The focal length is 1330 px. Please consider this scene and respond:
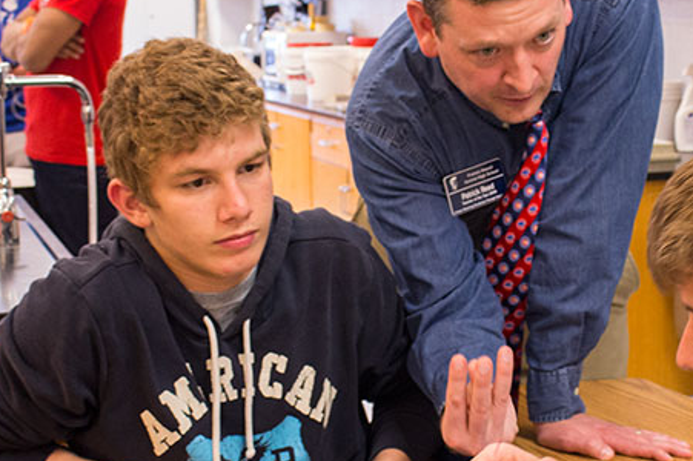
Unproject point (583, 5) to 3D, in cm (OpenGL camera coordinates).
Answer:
(33, 32, -187)

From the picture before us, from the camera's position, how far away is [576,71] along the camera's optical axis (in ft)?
6.07

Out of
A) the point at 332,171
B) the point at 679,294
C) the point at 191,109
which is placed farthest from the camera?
the point at 332,171

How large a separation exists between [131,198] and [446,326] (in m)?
0.43

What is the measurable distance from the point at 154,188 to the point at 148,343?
189mm

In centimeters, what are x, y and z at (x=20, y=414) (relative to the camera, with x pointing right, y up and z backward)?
(-39, -22, -162)

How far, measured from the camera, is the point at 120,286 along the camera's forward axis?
1648 millimetres

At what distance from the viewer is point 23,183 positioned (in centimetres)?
447

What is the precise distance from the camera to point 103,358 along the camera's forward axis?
1.62 meters

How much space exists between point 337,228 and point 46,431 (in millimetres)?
451

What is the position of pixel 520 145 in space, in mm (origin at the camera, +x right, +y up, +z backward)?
(244, 120, -1862)

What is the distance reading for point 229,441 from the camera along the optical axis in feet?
5.44

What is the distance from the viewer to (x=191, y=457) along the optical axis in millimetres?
1649

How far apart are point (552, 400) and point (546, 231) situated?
237mm

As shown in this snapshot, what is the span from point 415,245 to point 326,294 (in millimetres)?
144

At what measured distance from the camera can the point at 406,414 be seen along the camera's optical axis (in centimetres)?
178

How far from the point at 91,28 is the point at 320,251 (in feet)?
8.10

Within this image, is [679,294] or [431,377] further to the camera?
[431,377]

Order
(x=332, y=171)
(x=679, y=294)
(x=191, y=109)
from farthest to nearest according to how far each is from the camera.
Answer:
(x=332, y=171), (x=191, y=109), (x=679, y=294)

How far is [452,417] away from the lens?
1.50 meters

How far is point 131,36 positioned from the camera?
8918 mm

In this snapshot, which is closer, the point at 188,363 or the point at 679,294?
the point at 679,294

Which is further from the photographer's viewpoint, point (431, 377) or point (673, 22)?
point (673, 22)
